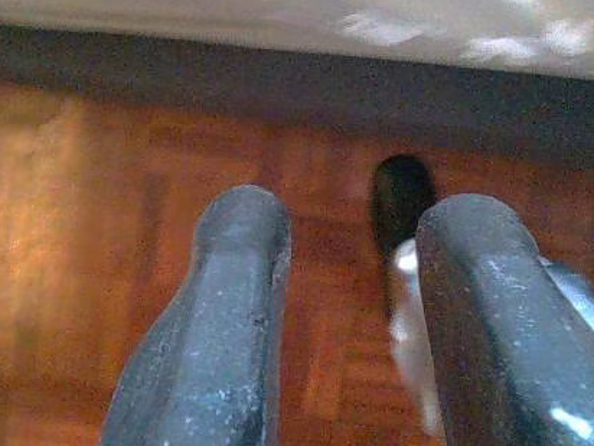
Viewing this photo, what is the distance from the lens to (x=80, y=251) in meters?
0.70

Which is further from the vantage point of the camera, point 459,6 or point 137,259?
point 137,259

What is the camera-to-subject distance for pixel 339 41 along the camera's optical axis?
27.7 centimetres

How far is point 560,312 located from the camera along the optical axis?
0.218 ft

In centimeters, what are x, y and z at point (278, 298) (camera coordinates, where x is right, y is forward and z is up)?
(-0.2, 7.5, -1.0)

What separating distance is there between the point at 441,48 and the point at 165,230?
1.583ft

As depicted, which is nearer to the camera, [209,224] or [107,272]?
[209,224]

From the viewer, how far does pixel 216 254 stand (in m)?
0.08

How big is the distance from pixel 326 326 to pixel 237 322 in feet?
2.06

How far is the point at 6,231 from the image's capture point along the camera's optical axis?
0.71 m

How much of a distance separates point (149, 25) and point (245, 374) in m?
0.27

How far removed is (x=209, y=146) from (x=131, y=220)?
0.13m

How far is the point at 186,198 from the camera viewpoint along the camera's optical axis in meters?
0.68

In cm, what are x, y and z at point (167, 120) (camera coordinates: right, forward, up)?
(-14.9, 66.7, 11.8)

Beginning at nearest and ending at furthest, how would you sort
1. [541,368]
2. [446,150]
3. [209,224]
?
1. [541,368]
2. [209,224]
3. [446,150]

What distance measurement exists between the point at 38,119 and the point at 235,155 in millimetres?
240

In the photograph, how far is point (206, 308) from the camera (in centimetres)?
6.7

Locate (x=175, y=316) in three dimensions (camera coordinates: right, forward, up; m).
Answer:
(-0.014, 0.067, -0.011)

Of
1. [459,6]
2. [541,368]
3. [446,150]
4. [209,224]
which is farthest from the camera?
[446,150]

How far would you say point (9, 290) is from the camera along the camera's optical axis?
71.9cm

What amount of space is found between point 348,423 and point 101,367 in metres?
0.31

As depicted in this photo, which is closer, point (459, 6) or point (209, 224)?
point (209, 224)

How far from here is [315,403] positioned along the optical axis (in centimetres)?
69.6
